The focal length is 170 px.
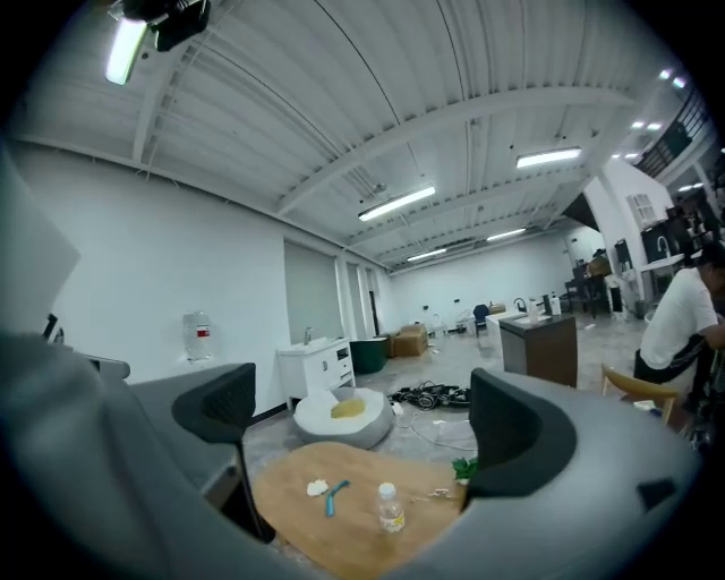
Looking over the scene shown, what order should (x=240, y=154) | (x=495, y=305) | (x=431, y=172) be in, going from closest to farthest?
(x=240, y=154) → (x=431, y=172) → (x=495, y=305)

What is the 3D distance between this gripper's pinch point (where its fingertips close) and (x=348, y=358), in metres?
2.612

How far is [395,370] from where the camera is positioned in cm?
288.5

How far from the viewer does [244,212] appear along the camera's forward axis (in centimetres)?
192.8

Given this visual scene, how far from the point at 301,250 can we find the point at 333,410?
2563 mm

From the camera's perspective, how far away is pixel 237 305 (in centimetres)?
168.2

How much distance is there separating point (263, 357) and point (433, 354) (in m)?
3.311

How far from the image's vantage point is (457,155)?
1.740 m

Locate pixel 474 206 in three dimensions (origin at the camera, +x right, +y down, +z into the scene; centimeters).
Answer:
(242.8, -170.8, 304.3)

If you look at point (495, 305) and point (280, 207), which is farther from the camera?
point (495, 305)

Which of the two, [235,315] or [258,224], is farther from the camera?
[258,224]

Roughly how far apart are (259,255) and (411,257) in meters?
4.295

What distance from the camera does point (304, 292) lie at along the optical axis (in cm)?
282.2

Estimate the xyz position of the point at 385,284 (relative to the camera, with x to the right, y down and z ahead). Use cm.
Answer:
(91.3, -7.7, 595.0)

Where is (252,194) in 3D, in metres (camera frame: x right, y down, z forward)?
(-1.411, -1.219, 1.867)

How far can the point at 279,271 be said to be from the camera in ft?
7.608

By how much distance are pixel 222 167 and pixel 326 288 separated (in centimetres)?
260.6

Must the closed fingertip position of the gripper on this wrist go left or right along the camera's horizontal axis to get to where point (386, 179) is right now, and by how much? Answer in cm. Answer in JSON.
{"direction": "right", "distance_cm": 38.9}

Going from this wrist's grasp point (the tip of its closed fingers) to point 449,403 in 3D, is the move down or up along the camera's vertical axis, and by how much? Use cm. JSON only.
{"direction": "down", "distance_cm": 108.5}

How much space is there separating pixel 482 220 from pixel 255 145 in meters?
4.839

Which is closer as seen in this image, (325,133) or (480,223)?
(325,133)

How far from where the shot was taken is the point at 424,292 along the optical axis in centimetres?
572.0

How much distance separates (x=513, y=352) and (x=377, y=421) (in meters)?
1.361

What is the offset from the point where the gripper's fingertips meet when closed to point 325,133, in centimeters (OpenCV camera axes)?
(-33.1, -158.7, 123.9)

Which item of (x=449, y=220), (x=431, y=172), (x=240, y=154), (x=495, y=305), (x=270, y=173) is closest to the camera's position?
(x=240, y=154)

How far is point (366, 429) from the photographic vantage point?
1.080 metres

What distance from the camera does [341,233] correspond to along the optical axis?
142.72 inches
